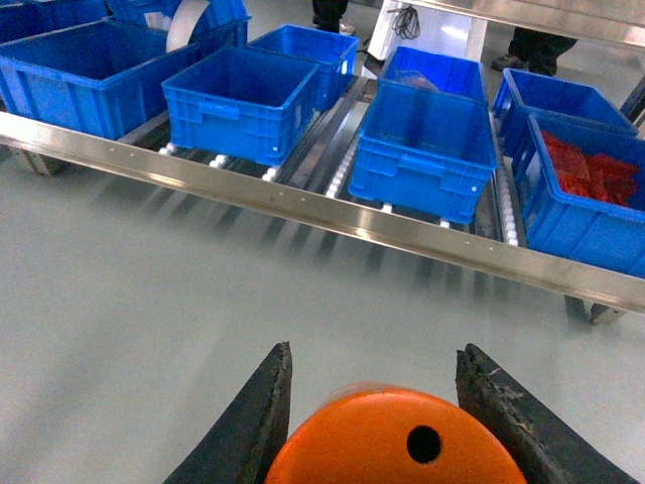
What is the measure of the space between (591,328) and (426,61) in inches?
45.69

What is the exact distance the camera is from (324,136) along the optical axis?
4.005 feet

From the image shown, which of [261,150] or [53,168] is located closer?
[261,150]

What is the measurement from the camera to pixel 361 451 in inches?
2.58

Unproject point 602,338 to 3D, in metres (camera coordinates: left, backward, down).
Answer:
(-0.847, -1.243, 0.274)

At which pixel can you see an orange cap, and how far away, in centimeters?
(394,438), 6.5 centimeters

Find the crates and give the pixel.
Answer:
(427, 150)

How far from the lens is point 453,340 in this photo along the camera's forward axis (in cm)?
118.5

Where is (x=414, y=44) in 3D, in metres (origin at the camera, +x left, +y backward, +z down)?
(-0.433, -2.031, -1.039)

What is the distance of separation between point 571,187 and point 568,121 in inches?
11.00

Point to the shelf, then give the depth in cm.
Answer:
(303, 202), 101.6 cm

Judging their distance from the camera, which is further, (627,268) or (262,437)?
(627,268)

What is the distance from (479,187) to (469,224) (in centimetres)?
12.9

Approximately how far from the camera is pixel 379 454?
0.065m

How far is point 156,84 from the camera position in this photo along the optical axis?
1166 mm

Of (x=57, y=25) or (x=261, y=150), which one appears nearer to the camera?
(x=261, y=150)

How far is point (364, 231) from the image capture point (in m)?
1.022

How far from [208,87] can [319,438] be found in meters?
1.344

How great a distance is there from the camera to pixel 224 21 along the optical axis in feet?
5.091

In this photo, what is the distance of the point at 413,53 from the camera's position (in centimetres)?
162.6
